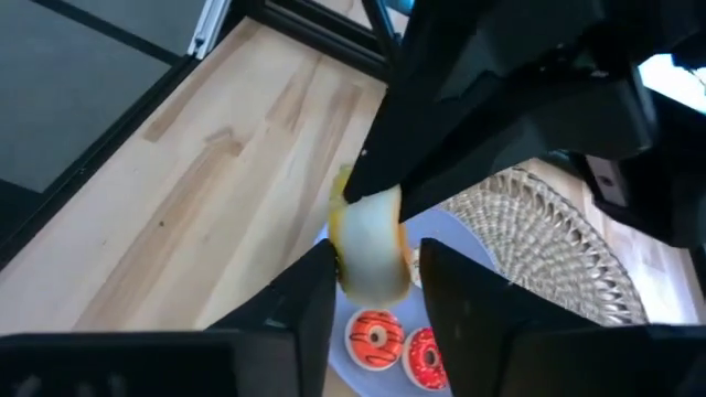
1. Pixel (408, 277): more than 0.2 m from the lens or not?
no
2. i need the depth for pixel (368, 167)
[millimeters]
98 mm
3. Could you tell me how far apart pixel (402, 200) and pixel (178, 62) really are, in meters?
0.401 m
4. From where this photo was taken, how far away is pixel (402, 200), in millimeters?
104 mm
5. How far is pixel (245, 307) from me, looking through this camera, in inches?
2.5 in
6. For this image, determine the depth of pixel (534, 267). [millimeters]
414 mm
